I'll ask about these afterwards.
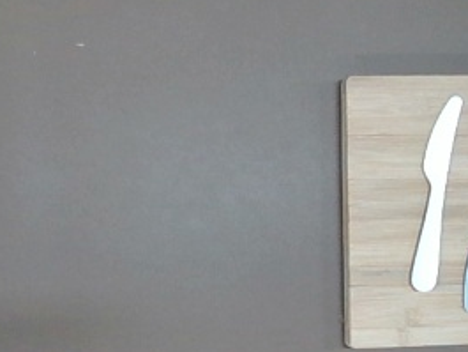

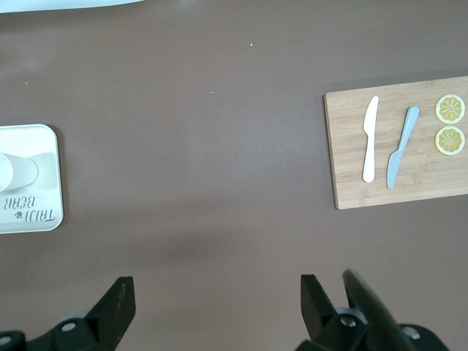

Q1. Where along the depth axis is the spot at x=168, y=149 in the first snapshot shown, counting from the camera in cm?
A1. 59.9 cm

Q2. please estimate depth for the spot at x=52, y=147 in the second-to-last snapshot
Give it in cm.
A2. 58.4 cm

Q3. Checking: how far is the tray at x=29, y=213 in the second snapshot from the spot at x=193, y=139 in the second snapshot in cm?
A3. 37.5 cm

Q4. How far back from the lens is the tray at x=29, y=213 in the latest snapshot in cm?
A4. 58.4 cm

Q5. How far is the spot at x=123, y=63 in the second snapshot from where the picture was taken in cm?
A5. 57.6 cm

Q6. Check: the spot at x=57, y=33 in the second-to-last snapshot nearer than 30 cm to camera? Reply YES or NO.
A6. NO

